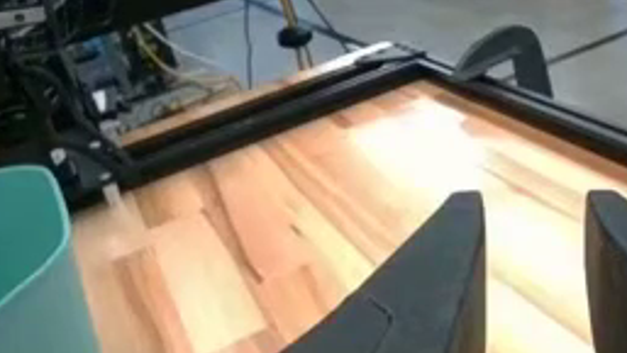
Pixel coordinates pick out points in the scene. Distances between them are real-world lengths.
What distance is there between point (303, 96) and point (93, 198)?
209 millimetres

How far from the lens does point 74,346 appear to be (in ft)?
1.152

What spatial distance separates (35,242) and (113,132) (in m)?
0.367

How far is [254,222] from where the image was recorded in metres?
0.607

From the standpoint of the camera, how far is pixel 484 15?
133.59 inches

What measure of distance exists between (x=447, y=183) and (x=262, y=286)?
0.147 meters

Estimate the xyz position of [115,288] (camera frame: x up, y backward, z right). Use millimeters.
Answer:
(-73, -580, -128)

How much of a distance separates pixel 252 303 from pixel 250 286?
0.021m

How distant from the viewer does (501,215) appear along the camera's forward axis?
1.663ft

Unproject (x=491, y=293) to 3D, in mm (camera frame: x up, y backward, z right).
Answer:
(-64, -435, 99)

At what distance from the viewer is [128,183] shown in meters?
0.739

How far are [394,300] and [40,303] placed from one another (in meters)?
0.283

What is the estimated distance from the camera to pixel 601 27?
2801 millimetres

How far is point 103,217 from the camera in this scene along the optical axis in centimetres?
70.7

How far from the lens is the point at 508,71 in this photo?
70.5 cm

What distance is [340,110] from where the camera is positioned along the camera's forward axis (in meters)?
0.770

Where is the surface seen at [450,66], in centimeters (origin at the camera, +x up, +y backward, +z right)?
(10.4, -74.0, 13.0)

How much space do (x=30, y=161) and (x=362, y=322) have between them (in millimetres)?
696
